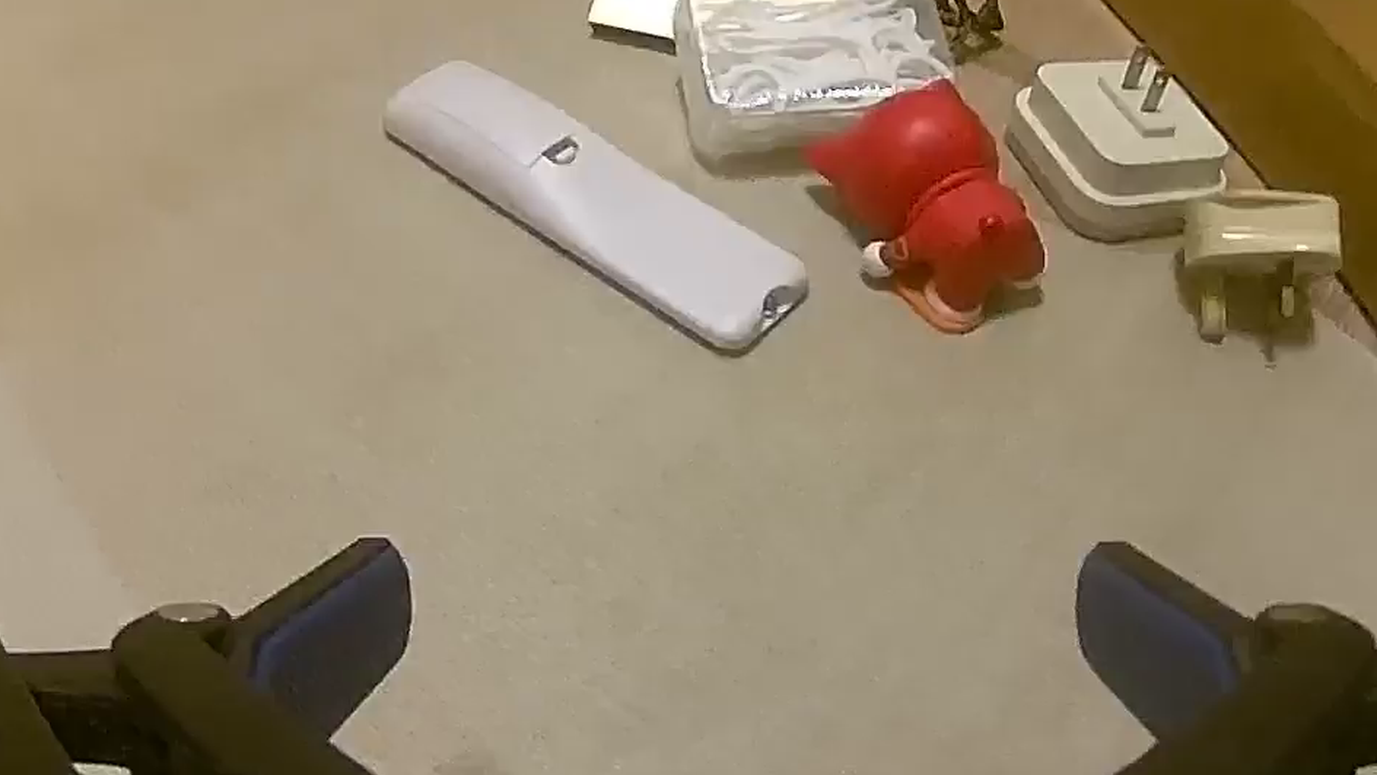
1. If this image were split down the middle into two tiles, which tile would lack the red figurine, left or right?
left
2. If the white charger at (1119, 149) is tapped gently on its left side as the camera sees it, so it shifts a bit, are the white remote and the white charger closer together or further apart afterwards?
further apart
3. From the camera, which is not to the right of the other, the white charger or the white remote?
the white remote
